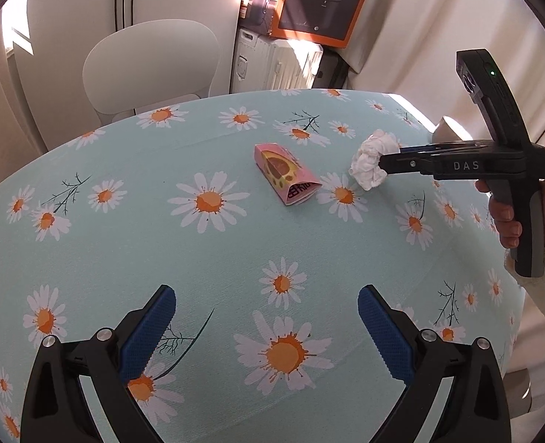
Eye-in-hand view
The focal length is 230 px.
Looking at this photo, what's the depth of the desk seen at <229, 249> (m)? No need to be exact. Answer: 0.17m.
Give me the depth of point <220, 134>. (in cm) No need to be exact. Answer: 24cm.
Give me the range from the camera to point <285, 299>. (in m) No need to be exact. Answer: 0.16m.
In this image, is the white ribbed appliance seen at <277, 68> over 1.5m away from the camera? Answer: No.
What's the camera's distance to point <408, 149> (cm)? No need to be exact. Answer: 21cm.
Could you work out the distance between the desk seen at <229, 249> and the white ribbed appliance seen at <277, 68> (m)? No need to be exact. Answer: 0.86m.
